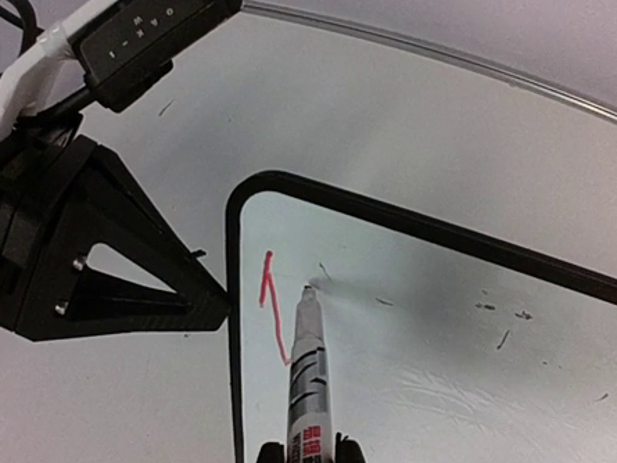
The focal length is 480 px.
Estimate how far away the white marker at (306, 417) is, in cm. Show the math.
Actual size ≈ 1.0 cm
Endpoints: (287, 417), (332, 417)
Size in pixels = 332 − 287 = 45 px
Distance = focal length × actual size / size in pixels = 480 × 1.0 / 45 = 10.7 cm
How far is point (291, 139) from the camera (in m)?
0.447
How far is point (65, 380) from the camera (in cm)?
33.3
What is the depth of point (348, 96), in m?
0.473
